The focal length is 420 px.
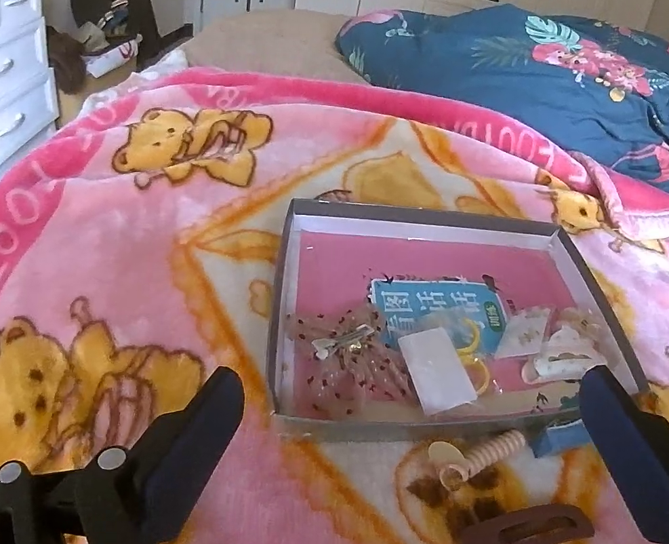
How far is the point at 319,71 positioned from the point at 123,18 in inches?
55.39

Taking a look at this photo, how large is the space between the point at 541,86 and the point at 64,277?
679 millimetres

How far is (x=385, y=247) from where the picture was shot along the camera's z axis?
418 mm

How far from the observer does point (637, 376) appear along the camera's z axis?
28.2 centimetres

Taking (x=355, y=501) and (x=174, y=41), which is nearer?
(x=355, y=501)

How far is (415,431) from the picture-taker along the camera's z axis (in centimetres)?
25.5

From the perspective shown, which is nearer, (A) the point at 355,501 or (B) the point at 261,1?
(A) the point at 355,501

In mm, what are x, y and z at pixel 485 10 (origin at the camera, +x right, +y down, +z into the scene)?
(274, -513, 661)

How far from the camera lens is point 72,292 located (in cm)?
33.1

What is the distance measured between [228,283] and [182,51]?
2.515ft

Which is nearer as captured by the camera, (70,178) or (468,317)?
(468,317)

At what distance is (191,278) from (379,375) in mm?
187

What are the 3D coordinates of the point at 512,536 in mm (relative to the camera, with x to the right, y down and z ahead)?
(101, 165, 203)

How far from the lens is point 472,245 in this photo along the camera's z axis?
1.420 ft

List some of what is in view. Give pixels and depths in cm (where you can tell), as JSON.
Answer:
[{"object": "peach spiral hair tie", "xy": [495, 451]}, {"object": "brown hair clip", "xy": [522, 536], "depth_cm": 20.3}, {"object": "pink blanket", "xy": [71, 247], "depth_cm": 36.3}, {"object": "crumpled blue floral duvet", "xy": [579, 91], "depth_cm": 52.6}, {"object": "shallow grey box", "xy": [288, 295]}]

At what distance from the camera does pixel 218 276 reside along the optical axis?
367 millimetres

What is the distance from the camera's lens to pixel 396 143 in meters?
0.565

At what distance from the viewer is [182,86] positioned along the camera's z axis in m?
0.572
